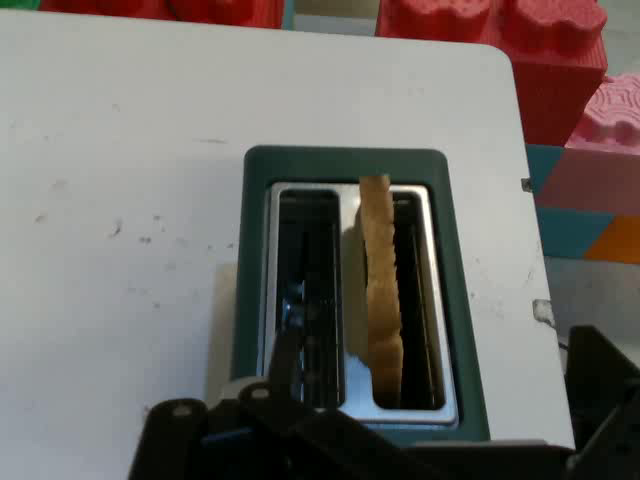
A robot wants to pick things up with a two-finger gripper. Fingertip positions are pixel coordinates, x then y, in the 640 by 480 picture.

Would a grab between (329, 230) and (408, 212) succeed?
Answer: Yes

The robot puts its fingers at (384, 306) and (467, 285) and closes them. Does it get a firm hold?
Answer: No

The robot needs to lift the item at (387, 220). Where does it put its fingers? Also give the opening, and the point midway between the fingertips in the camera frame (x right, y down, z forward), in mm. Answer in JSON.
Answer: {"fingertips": [[336, 273], [409, 268]], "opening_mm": 36, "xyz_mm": [26, 16, 296]}

